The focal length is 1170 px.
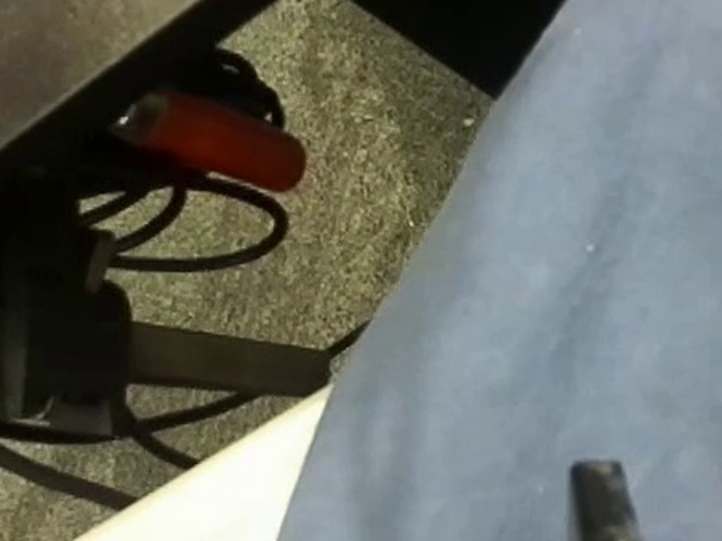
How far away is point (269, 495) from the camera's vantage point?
0.902 ft

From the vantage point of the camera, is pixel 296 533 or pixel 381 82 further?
pixel 381 82

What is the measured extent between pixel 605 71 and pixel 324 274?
3.152ft

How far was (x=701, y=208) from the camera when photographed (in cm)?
21.1

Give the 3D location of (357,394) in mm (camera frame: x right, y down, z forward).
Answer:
(-1, 27, 255)

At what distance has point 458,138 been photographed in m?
1.119

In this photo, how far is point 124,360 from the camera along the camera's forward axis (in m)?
0.347

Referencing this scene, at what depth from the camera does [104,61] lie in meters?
0.248

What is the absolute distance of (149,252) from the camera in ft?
4.286

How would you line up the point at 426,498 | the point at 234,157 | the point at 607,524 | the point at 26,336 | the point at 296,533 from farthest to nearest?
the point at 234,157 > the point at 26,336 > the point at 296,533 > the point at 426,498 > the point at 607,524

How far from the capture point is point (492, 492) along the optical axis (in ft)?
0.754

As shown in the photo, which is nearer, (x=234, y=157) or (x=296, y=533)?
(x=296, y=533)

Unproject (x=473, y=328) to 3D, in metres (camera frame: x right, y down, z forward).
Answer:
(0.023, 0.012, 0.235)

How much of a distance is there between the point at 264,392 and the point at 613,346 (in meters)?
0.220

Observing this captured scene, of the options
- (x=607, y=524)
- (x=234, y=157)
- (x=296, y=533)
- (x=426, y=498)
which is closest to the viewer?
(x=607, y=524)

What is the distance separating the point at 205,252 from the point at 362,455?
3.370ft

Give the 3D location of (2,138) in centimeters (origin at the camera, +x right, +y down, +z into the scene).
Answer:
(-7.4, -2.7, 26.0)

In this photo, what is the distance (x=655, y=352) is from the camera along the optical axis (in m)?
0.215

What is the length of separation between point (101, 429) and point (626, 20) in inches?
7.71

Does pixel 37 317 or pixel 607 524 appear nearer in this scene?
pixel 607 524

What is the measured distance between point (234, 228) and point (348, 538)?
1002mm

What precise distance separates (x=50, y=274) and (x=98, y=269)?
1.8 cm

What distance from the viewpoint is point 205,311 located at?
4.125 ft
